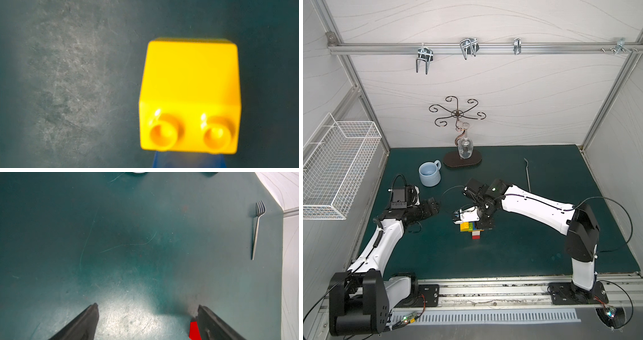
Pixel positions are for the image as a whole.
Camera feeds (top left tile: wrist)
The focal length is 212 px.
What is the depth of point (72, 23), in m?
0.18
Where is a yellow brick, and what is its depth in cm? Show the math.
Position in the image: (189, 93)
Edge pixels: (140, 95), (240, 97)
Span in the image = √((240 - 140)² + (97 - 95)²) = 100 px
Real span ≈ 3.8 cm
Depth = focal length · real span / span in the image = 212 · 3.8 / 100 = 8.1 cm
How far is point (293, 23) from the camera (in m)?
0.20
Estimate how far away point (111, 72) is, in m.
0.19
